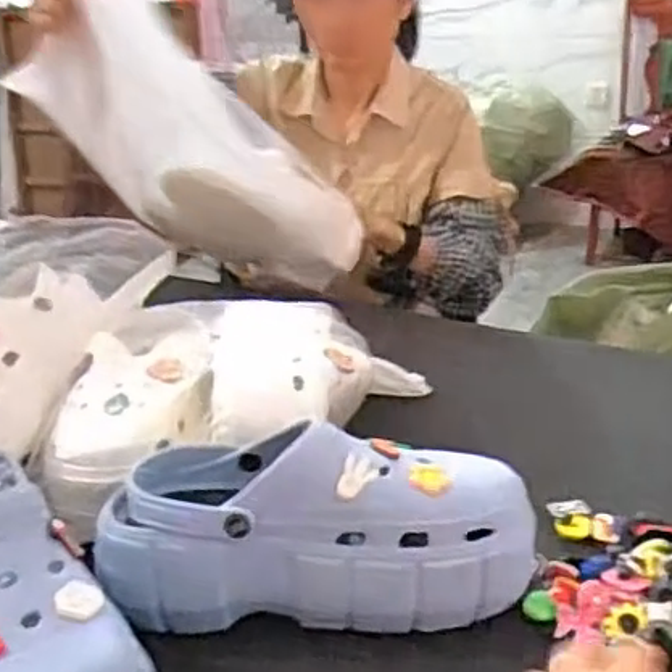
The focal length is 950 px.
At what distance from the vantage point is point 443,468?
560mm

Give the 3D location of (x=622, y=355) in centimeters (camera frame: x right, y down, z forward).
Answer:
(28.2, 1.9, 93.0)

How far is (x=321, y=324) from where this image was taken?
31.15 inches

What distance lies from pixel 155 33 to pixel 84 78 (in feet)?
0.300

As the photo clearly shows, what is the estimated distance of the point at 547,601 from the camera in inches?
22.56

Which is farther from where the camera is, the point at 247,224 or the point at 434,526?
the point at 247,224

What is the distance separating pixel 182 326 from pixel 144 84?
1.026ft

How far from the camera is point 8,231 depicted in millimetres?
848

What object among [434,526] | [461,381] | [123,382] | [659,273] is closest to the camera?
[434,526]

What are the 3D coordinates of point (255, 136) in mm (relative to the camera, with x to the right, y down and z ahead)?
(-86, -215, 1027)

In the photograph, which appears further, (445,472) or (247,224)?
(247,224)

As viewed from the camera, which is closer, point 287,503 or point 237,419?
point 287,503

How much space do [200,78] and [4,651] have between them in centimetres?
67.0

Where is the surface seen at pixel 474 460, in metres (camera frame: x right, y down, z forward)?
(0.084, 0.075, 0.571)

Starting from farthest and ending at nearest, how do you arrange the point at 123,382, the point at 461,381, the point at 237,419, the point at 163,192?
the point at 163,192 → the point at 461,381 → the point at 123,382 → the point at 237,419

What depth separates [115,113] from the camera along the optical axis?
996 millimetres

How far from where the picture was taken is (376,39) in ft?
4.167

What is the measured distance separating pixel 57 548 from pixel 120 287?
1.146ft

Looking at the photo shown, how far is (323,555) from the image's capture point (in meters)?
0.549

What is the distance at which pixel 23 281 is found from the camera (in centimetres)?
79.5

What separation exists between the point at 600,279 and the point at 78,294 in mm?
1093

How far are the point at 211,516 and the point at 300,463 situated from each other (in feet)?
0.195

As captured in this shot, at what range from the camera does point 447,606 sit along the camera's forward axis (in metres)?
0.547
